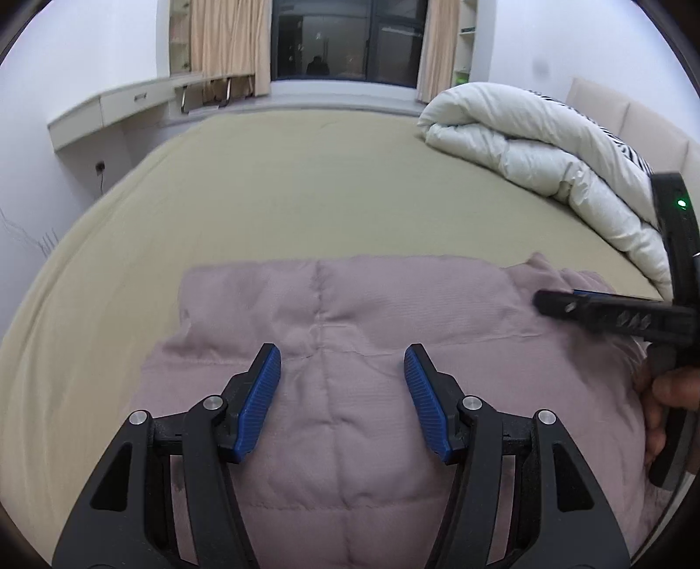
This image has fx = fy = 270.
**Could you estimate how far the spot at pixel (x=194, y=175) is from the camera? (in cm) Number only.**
45.3

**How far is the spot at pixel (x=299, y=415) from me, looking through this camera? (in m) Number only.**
0.098

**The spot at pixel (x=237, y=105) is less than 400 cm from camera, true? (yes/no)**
yes

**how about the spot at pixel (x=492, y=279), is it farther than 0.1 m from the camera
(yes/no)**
yes

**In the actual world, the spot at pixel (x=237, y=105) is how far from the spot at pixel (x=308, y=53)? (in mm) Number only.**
1112

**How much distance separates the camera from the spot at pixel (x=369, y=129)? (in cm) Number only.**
75.6

